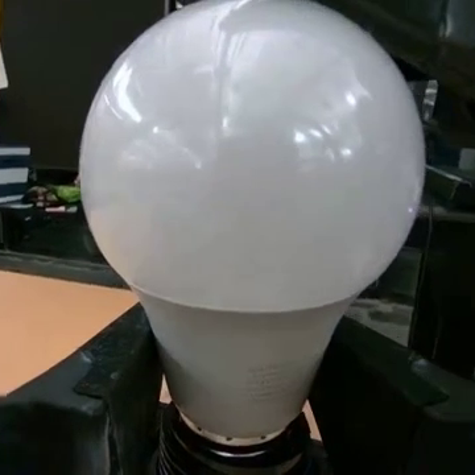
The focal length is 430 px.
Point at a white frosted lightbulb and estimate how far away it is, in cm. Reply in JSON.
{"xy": [252, 172], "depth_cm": 5.6}
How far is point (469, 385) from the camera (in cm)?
6.2
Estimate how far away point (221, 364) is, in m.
0.071
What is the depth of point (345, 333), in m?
0.081
